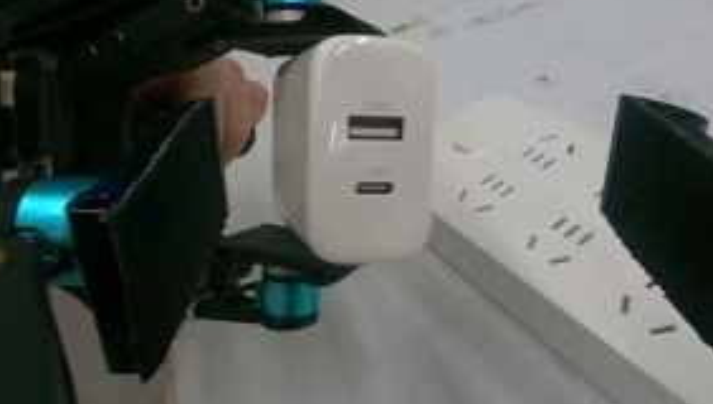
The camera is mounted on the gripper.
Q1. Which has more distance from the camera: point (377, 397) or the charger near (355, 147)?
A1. Farther: point (377, 397)

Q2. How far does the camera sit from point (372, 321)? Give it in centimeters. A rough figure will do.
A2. About 24 centimeters.

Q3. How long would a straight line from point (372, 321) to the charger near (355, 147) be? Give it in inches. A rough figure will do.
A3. Roughly 6 inches.

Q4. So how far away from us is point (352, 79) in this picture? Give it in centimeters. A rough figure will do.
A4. I'd say 11 centimeters.

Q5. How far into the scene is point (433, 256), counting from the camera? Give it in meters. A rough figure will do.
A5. Its depth is about 0.26 meters.

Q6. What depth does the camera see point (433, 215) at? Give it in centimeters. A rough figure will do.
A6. Close to 24 centimeters.

